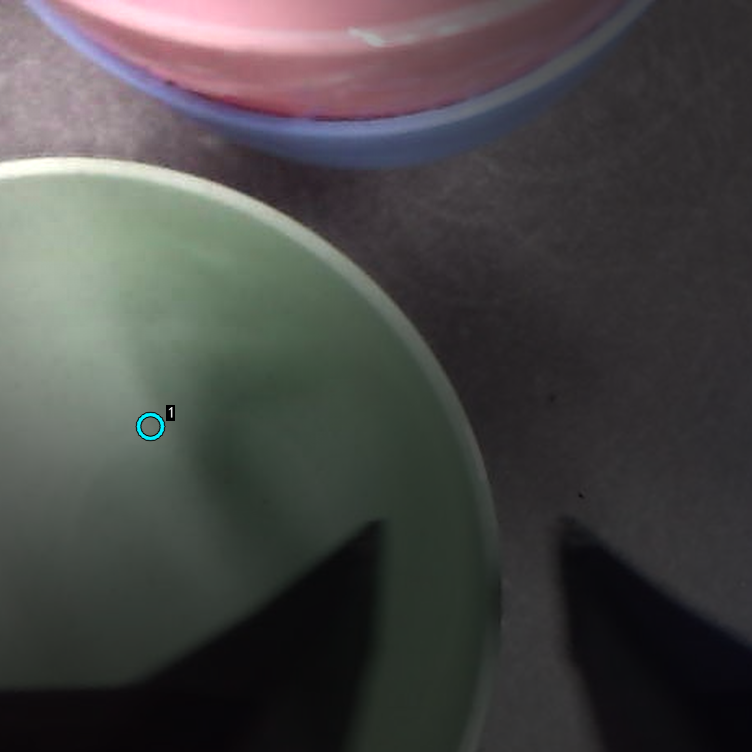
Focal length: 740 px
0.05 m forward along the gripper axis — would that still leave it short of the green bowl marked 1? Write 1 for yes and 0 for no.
1
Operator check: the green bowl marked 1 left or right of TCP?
left
